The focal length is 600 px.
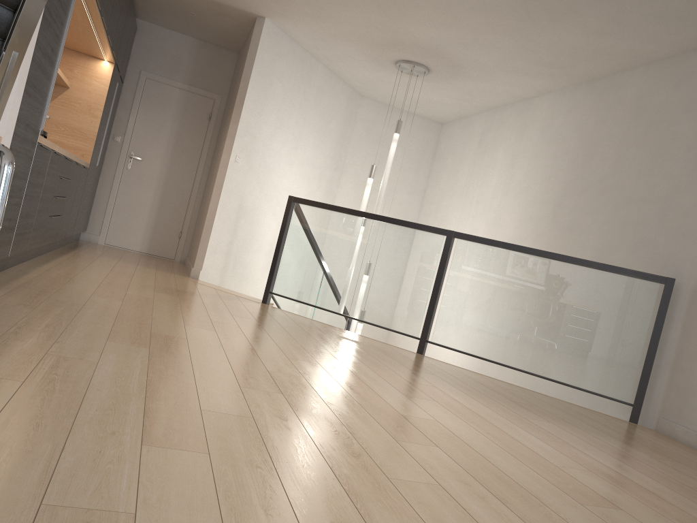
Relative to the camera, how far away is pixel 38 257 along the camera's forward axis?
4705mm

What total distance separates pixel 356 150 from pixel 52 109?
3.71m

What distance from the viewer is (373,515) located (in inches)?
59.9

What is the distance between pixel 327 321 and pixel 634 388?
325 centimetres

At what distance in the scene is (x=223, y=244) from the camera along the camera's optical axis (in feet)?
20.5

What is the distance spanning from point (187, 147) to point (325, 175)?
5.67 feet

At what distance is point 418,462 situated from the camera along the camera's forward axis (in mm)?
2041

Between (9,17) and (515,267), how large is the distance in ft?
12.8

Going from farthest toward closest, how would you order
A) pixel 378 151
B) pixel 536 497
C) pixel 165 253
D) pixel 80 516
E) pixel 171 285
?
pixel 378 151
pixel 165 253
pixel 171 285
pixel 536 497
pixel 80 516

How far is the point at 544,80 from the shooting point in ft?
19.0

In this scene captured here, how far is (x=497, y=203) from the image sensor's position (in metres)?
6.51

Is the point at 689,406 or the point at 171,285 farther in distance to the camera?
the point at 171,285

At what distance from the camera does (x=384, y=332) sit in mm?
8419

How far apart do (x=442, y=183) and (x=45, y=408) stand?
22.2 ft

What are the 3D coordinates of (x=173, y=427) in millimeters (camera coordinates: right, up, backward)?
(-516, -488, -1777)

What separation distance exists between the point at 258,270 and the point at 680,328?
14.3ft

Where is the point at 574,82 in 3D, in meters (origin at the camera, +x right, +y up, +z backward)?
(2.11, 1.67, -5.65)

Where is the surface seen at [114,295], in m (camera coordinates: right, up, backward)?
(-1.48, -0.22, -3.81)

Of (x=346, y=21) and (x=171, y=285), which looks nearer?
(x=171, y=285)

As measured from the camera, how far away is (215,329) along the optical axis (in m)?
3.55

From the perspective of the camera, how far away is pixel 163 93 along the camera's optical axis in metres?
7.29

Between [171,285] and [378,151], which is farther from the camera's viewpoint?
[378,151]

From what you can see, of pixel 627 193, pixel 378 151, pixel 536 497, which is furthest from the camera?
pixel 378 151
